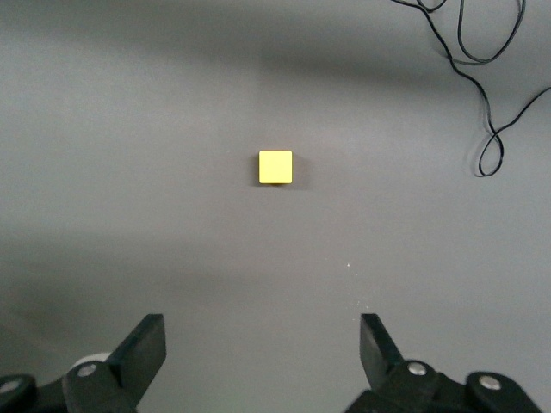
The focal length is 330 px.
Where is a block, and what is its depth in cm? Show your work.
Position in the image: (275, 166)
Endpoints: (258, 167), (293, 167)
Size in pixels = 293 - 258 = 35 px
Actual size: about 5.4 cm
Depth = focal length * actual size / size in pixels = 330 * 5.4 / 35 = 50.9 cm
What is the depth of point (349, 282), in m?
0.595
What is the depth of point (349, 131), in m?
0.558
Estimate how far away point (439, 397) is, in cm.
9.7
